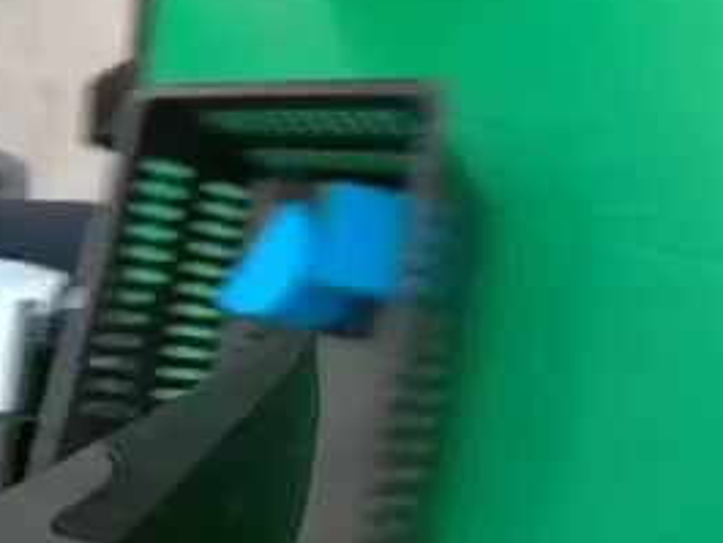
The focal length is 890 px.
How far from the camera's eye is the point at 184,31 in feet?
1.21

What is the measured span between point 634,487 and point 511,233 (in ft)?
0.26

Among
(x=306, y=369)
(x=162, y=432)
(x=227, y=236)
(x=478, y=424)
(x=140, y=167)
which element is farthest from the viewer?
(x=227, y=236)

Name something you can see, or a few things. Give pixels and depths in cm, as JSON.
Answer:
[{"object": "blue block", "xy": [331, 255], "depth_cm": 25.4}]

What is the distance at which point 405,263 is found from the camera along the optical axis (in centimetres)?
22.4

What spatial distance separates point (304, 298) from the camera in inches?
10.61

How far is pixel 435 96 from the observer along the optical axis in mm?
219

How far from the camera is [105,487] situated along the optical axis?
0.07m

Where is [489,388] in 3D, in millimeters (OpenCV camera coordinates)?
(38, 34, 253)

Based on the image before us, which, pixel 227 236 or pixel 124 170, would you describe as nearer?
pixel 124 170

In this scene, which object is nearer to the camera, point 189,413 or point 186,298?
point 189,413

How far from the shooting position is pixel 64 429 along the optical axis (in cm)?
26.6

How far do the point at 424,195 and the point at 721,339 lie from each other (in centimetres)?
8.4

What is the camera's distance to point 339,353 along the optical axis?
28.5cm

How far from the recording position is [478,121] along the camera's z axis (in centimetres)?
27.3

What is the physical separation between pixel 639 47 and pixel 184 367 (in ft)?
0.57

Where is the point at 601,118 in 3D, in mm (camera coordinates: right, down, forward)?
(70, -45, 248)

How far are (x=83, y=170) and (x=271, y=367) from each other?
171.8 cm
